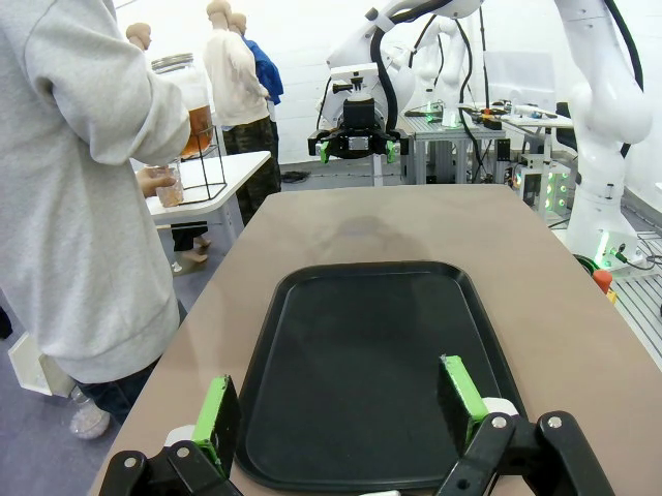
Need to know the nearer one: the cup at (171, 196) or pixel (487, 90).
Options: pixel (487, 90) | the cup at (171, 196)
the cup at (171, 196)
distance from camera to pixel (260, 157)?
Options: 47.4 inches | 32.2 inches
47.4 inches
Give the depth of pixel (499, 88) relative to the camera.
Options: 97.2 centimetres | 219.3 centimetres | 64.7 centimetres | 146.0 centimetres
219.3 centimetres
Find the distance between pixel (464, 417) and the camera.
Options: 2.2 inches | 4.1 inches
4.1 inches
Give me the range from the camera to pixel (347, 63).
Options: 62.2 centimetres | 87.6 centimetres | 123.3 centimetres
62.2 centimetres
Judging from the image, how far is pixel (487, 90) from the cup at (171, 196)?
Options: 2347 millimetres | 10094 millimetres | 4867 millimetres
2347 millimetres
